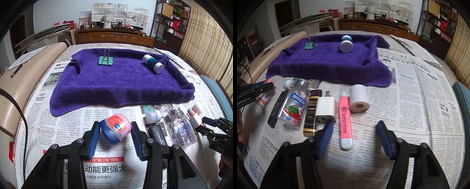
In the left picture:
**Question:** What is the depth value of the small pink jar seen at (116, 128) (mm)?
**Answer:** 105

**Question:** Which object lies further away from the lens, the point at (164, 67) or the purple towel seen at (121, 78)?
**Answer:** point at (164, 67)

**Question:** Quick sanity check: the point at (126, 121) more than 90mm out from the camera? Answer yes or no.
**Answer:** yes

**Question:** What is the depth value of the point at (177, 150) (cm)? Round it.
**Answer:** 5

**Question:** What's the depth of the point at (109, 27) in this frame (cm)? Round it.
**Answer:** 143

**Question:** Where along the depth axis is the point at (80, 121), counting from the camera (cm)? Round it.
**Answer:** 14

